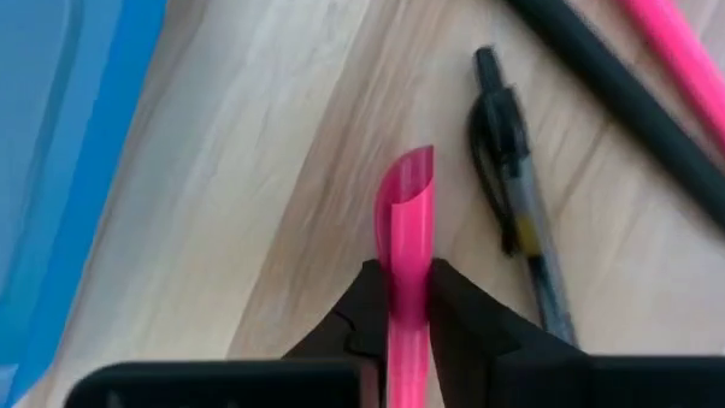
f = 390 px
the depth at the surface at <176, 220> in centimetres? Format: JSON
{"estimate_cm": 8.3}

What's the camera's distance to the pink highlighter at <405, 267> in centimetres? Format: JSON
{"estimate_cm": 9.1}

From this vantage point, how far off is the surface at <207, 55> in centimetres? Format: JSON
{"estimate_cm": 7.8}

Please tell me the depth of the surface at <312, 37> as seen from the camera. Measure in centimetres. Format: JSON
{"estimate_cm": 7.8}

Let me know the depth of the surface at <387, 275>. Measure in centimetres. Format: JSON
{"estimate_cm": 9.3}

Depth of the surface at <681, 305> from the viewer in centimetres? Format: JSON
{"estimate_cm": 9.0}

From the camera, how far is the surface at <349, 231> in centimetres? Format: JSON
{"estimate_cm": 8.6}

